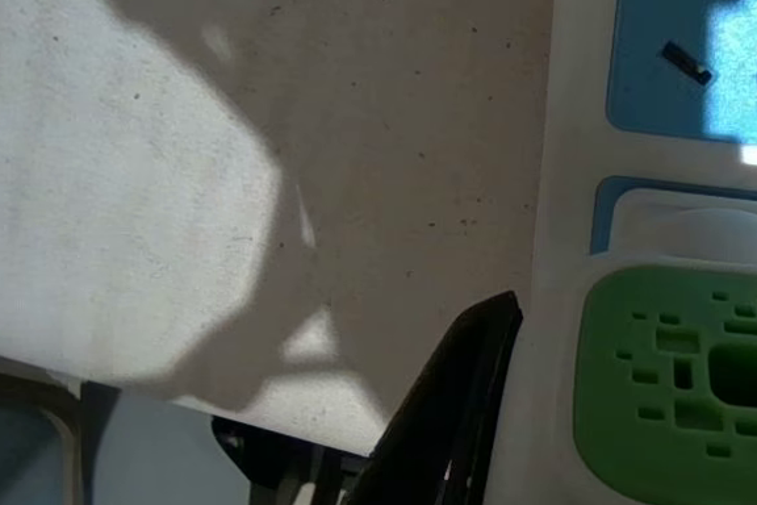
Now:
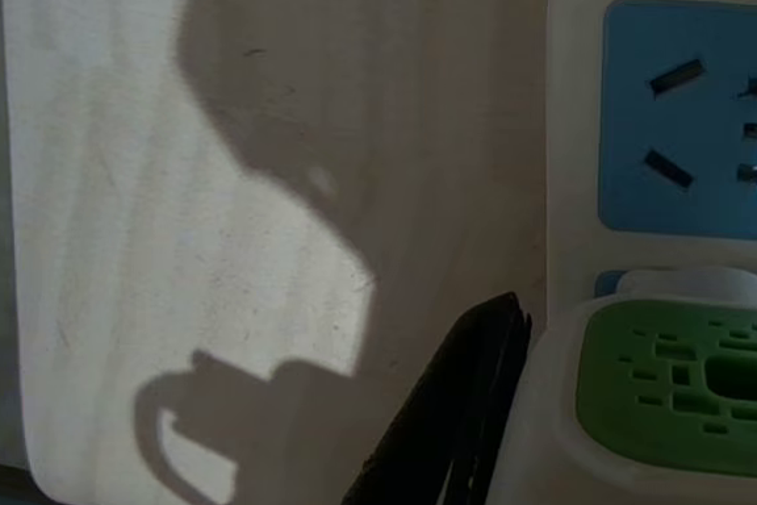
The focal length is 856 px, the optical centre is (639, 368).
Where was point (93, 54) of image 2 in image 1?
out of view
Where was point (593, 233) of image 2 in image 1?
moved
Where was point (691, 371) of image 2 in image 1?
on the gripper
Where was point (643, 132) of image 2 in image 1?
moved
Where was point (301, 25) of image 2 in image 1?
out of view
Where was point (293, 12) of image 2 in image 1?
out of view
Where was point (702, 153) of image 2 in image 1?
moved
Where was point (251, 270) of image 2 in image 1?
out of view
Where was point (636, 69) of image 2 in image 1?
moved
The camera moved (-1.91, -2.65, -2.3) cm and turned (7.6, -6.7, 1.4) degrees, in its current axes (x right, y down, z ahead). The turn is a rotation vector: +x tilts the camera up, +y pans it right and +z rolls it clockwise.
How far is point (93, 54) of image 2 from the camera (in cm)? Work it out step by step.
Match in image 1: out of view, so can't triangulate
Depth ≈ 16.9 cm
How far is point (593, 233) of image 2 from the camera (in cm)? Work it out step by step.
Match in image 1: it moved, so can't triangulate
Depth ≈ 13.4 cm
